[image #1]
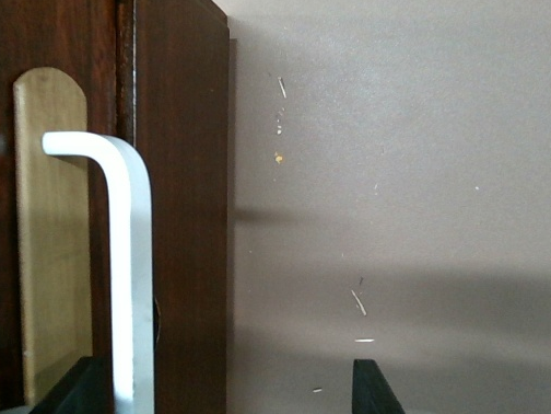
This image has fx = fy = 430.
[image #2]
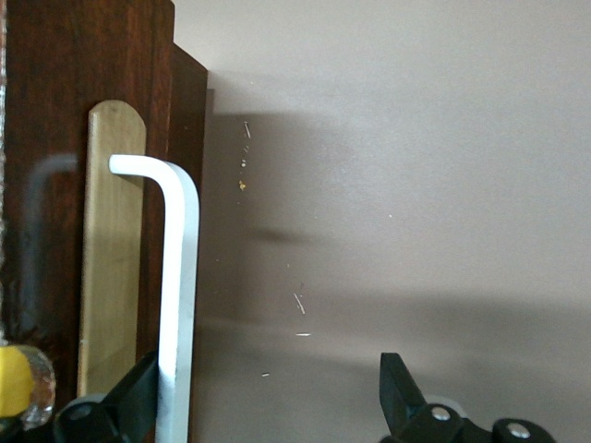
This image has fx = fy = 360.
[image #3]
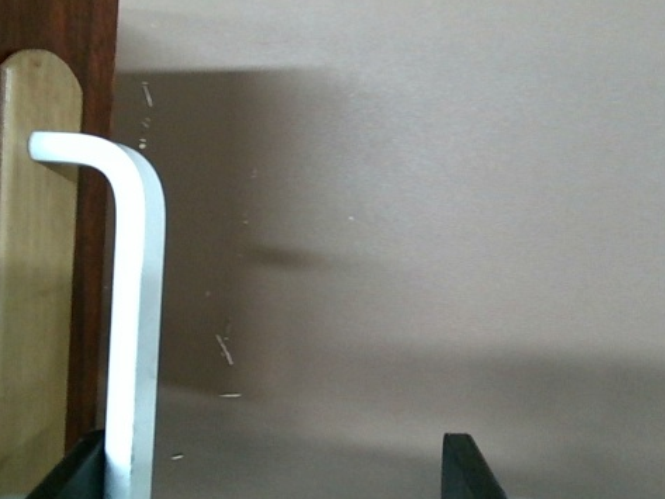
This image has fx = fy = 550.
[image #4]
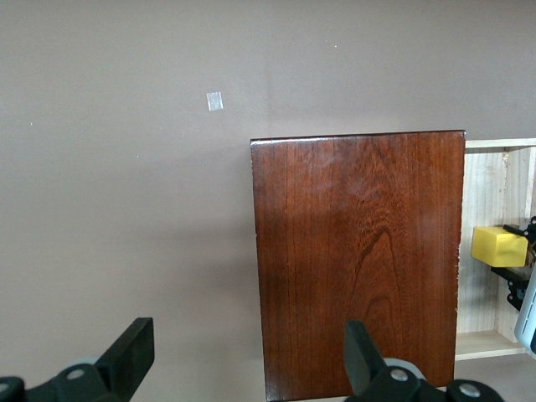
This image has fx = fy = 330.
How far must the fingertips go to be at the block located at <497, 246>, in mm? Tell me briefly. The block located at <497, 246> is located 444 mm from the end effector's fingertips.
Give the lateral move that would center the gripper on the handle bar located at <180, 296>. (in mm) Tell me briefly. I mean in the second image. Taken left-right from the claw, the handle bar located at <180, 296> is located 33 mm left.
